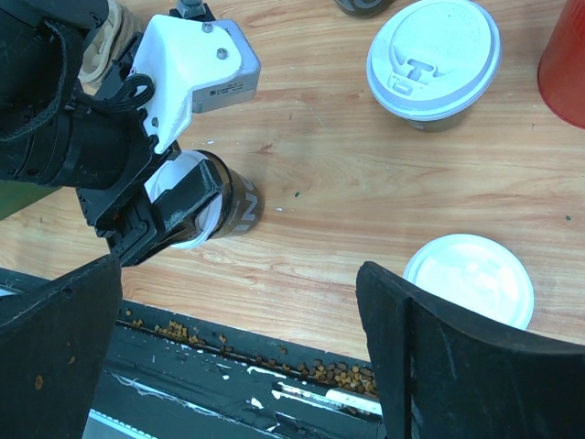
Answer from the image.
distance camera pixel x=422, y=262
1: 21.3 centimetres
2: 33.6 centimetres
-> 2: 33.6 centimetres
Now find how far pixel x=28, y=415 is from pixel x=537, y=73.
1: 72.7 centimetres
2: 23.9 centimetres
3: 41.6 centimetres
-> 3: 41.6 centimetres
Can you tell how far the loose white lid at x=469, y=280 is from the camera?
1: 32.6 centimetres
2: 16.3 centimetres
-> 1: 32.6 centimetres
